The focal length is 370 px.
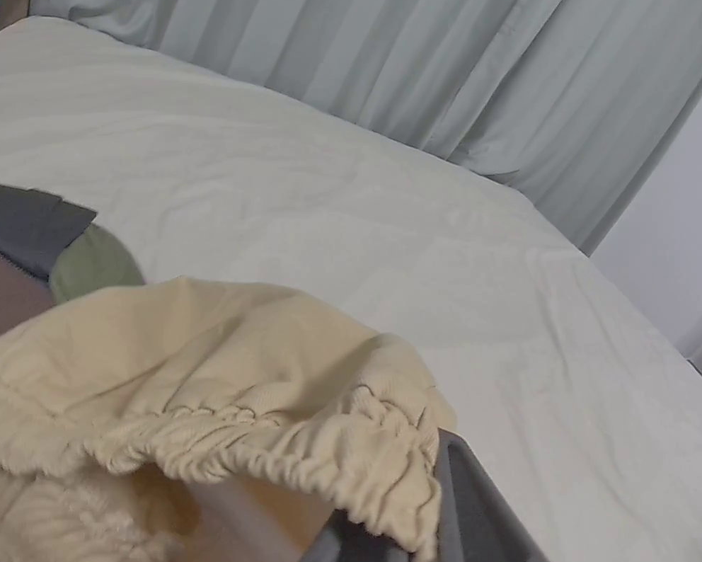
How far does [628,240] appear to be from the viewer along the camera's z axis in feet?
5.727

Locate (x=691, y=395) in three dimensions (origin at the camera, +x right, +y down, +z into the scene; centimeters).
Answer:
(80.2, 30.3, 63.8)

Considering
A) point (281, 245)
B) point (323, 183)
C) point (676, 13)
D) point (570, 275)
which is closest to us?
point (281, 245)

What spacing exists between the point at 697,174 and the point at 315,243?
214.3 centimetres

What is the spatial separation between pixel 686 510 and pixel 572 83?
152.7 cm

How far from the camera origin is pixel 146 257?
0.349 m

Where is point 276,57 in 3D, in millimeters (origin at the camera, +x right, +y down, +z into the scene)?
(-251, -678, 1016)

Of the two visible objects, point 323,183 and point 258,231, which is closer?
point 258,231

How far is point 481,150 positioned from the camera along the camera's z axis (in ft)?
4.484

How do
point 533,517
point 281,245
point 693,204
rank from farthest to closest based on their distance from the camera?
point 693,204 > point 281,245 > point 533,517

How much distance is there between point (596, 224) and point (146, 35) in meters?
2.265

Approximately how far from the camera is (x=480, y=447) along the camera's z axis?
34.2 centimetres

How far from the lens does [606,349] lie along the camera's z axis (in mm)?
629

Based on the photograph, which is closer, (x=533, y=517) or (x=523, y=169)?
(x=533, y=517)

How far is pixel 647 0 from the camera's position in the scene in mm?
953

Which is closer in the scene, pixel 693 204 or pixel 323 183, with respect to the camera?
pixel 323 183

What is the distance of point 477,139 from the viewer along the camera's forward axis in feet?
4.440

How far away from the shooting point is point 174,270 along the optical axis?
1.165ft

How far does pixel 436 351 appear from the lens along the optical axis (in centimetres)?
42.9

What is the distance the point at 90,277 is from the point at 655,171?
2412mm

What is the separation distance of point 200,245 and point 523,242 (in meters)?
0.849

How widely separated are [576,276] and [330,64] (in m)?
1.001

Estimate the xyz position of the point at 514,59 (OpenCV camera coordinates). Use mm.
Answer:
(569, -794, 1086)
